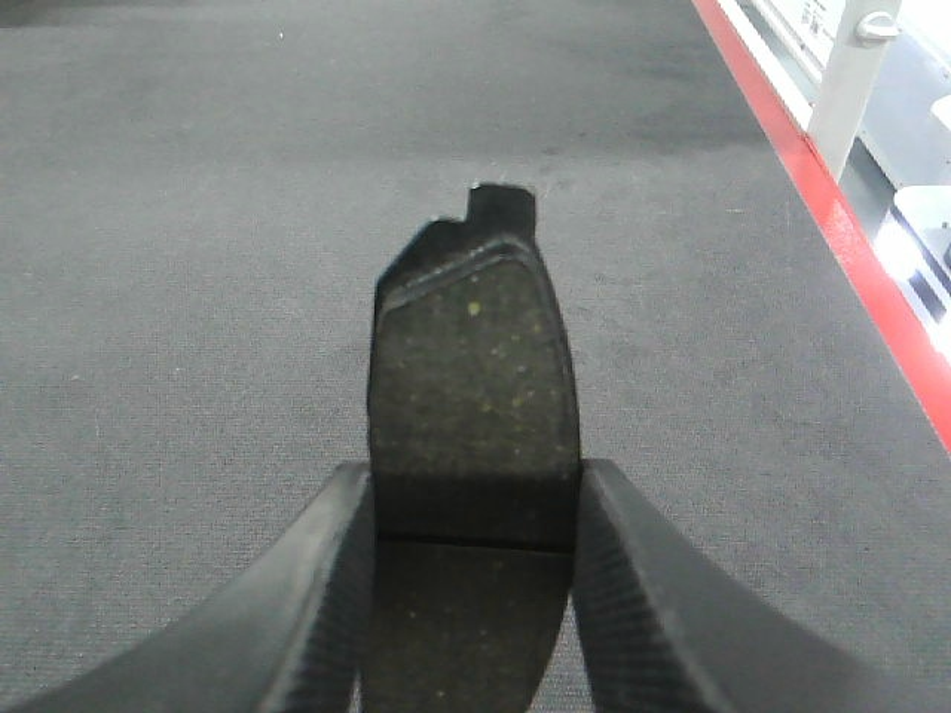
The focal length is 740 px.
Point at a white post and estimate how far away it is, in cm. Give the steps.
Location: (867, 33)
Endpoints: (823, 75), (871, 90)
Apparent size = √((871 − 823)² + (90 − 75)²) = 50 px
True size ≈ 3.9 cm
Distance from the camera = focal length × true size / apparent size = 740 × 3.9 / 50 = 57.7 cm
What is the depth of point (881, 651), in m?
0.308
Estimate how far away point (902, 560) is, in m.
0.338
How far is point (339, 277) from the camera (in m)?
0.496
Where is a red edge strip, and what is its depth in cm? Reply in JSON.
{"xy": [926, 370], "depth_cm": 42.6}
